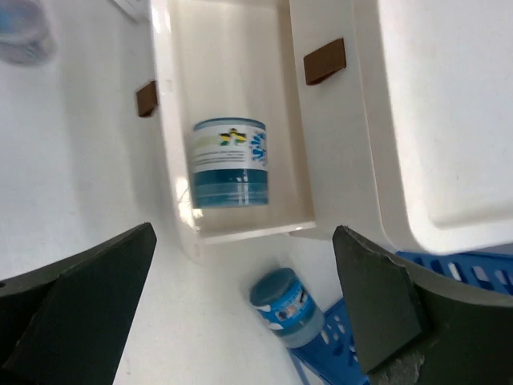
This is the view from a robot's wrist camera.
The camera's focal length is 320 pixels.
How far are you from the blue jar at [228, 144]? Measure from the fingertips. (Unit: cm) 11.0 cm.
